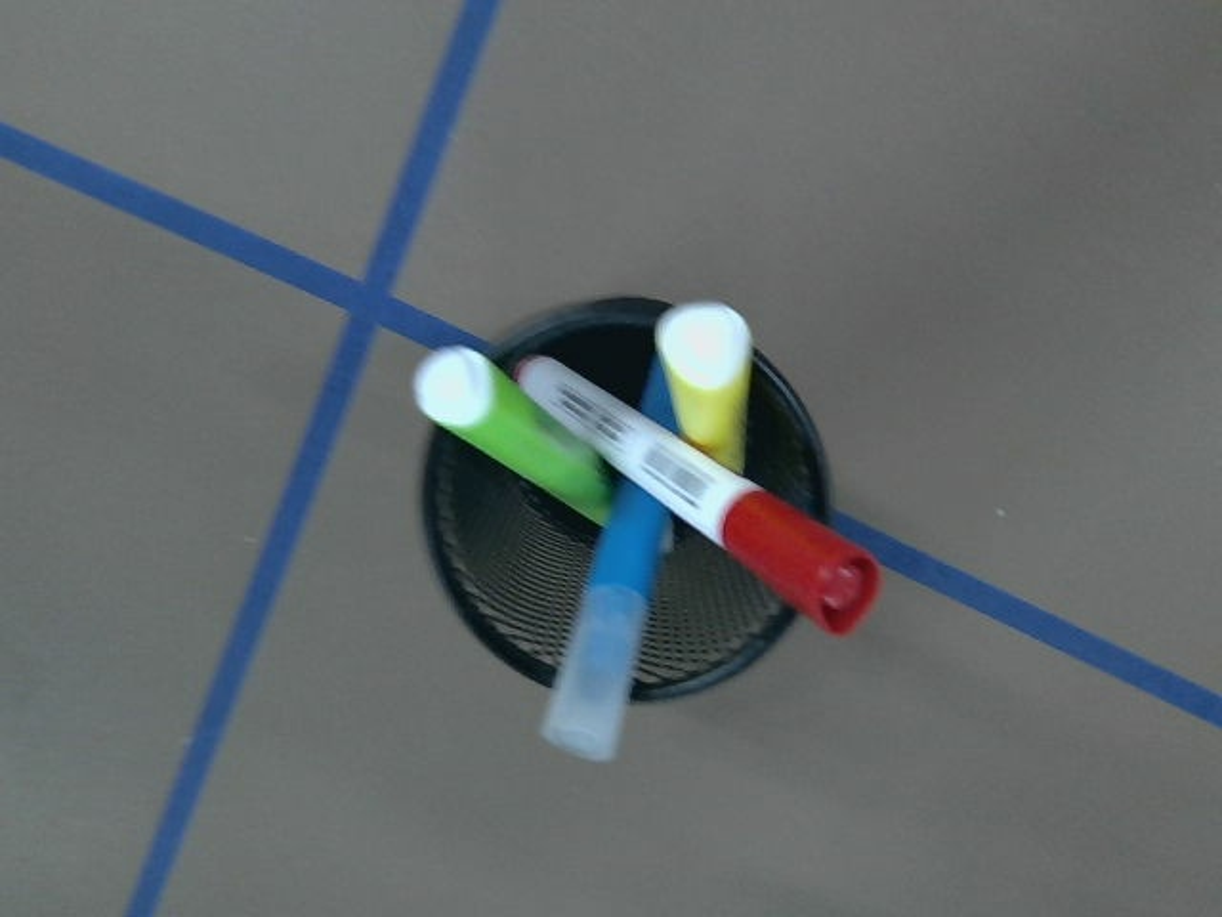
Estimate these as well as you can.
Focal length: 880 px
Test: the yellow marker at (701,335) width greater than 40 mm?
No.
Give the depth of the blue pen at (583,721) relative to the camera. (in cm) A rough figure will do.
17 cm.
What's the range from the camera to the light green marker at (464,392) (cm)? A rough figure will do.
17 cm.
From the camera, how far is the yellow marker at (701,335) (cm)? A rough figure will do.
17 cm.
